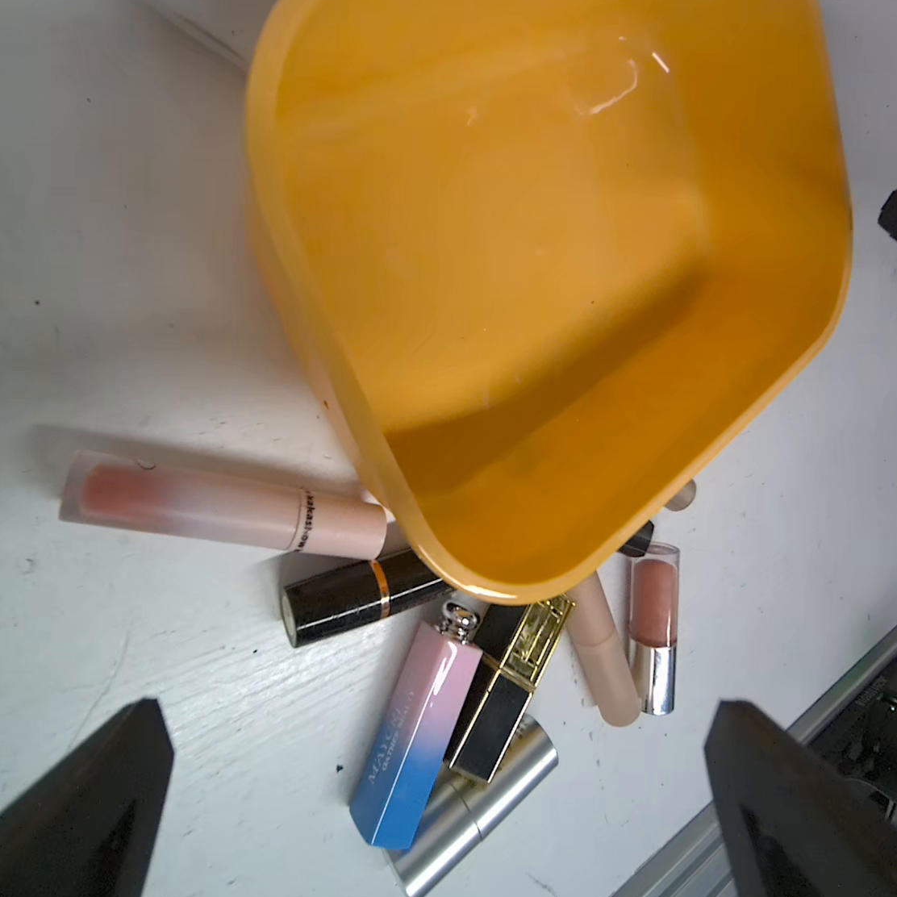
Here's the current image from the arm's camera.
What's farther from the viewpoint: the pale pink tube at (590, 626) or the pink gloss tube at (133, 495)? Tell me briefly.
=> The pale pink tube lies farther out.
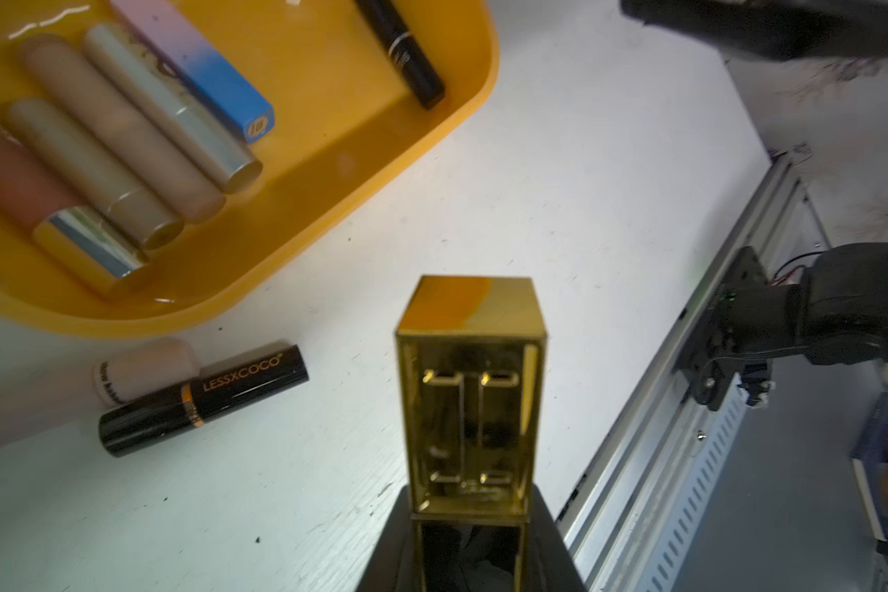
What's farther from the viewpoint: the lipstick at (166, 413) or the black tube at (411, 63)? Tell me briefly.
=> The black tube lies farther out.
